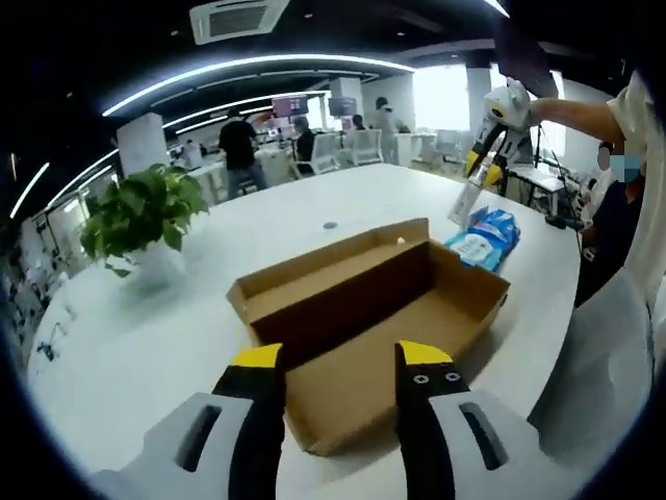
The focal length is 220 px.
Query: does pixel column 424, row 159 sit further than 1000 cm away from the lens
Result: No.
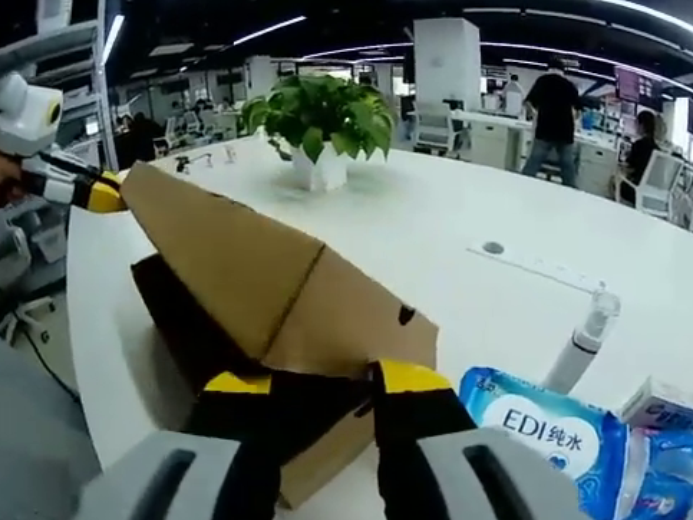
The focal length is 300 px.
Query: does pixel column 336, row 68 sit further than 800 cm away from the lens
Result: No.
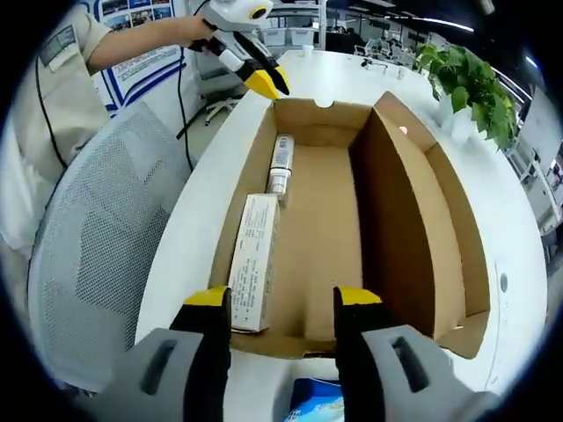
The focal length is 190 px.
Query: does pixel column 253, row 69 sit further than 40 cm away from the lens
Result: No.
